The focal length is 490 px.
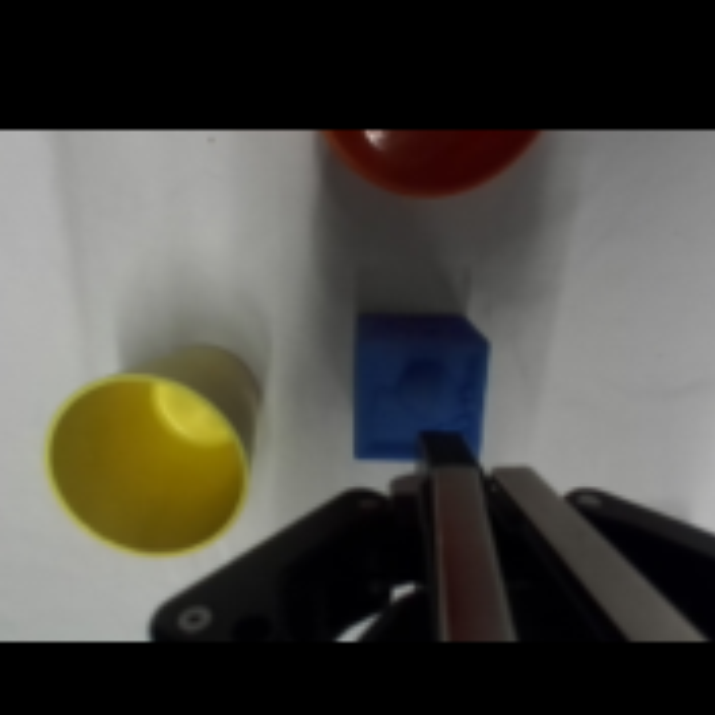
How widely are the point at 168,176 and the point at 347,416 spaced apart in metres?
0.150

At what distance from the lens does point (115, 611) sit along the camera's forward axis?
0.304 metres

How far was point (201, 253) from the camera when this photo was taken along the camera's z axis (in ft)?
0.817

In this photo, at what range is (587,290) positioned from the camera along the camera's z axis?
257mm

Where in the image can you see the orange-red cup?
[428,156]

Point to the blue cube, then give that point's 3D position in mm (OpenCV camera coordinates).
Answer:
[424, 383], at (29, 12, 218)

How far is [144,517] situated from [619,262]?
0.855 ft

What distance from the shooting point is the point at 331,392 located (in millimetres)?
268

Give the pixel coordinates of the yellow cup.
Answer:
(152, 461)

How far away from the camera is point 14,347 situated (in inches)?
10.22

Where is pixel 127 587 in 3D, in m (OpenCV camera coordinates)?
(-0.146, 0.146, 0.299)

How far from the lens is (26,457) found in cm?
27.6

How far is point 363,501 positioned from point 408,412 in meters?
0.113

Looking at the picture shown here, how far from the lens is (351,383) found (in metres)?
0.267

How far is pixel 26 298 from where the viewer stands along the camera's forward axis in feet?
0.831

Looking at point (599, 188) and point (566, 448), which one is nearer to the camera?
point (599, 188)

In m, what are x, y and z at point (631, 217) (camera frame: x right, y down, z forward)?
(0.134, -0.068, 0.248)

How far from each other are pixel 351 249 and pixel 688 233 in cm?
16.6

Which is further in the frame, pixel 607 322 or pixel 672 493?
pixel 672 493

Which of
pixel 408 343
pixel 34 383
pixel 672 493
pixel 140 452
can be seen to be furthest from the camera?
pixel 672 493
